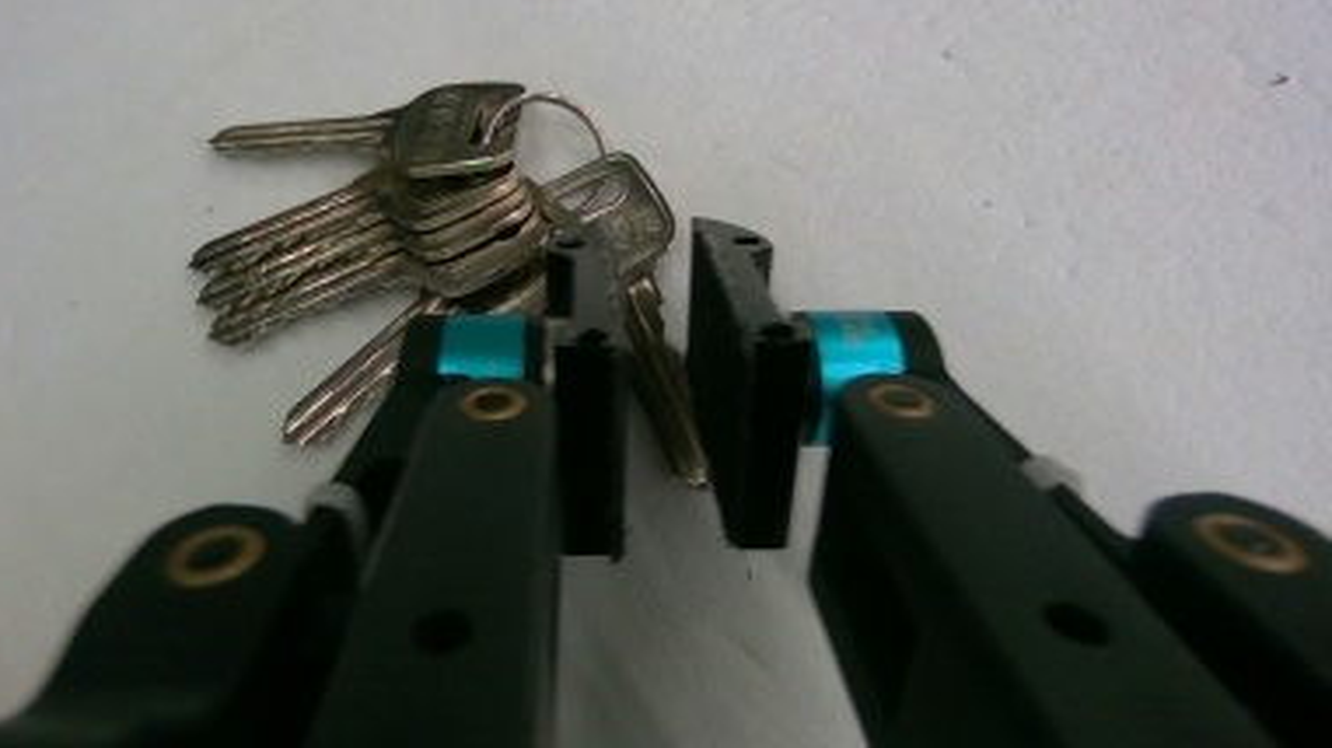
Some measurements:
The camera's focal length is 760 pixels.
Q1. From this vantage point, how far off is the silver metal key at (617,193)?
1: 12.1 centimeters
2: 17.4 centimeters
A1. 1

